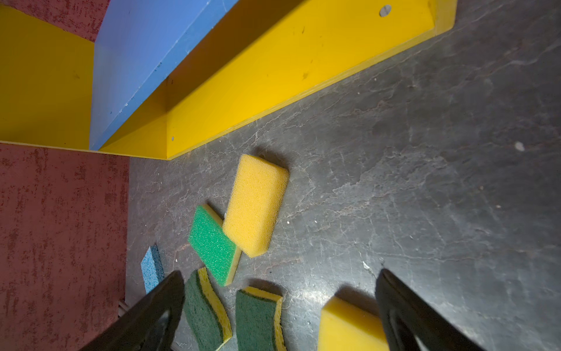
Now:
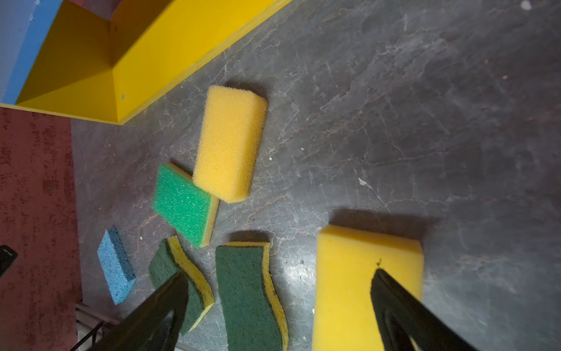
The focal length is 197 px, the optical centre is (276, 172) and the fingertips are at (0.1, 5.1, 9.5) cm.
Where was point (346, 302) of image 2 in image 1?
out of view
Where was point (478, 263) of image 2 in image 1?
out of view
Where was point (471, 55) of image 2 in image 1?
[468, 179]
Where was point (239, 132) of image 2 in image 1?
[263, 198]
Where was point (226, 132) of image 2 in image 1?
[252, 195]
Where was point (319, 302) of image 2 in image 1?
out of view
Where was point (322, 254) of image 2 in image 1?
[323, 328]
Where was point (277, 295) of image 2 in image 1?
[285, 347]
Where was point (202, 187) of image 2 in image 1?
[229, 236]
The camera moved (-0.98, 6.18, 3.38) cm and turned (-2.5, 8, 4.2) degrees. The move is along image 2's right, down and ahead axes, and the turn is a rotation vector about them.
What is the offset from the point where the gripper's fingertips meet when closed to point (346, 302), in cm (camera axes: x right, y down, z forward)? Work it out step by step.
Match in image 1: out of view, so can't triangulate
Depth by eye ≈ 14.6 cm
Right of the camera ≈ 5.1 cm
Down from the camera ≈ 9.1 cm
Offset = (right, down, depth) - fingertips = (5.1, 9.1, 14.6) - (0.1, 5.1, 9.5) = (5.0, 4.0, 5.1) cm
Between the fingers? no
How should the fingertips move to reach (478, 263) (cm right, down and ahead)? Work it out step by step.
Match in image 1: out of view, so can't triangulate
Depth by eye ≈ 13.3 cm
Right of the camera ≈ 13.6 cm
Down from the camera ≈ 5.8 cm
Offset = (right, down, depth) - fingertips = (13.6, 5.8, 13.3) - (0.1, 5.1, 9.5) = (13.5, 0.7, 3.8) cm
Between the fingers? no
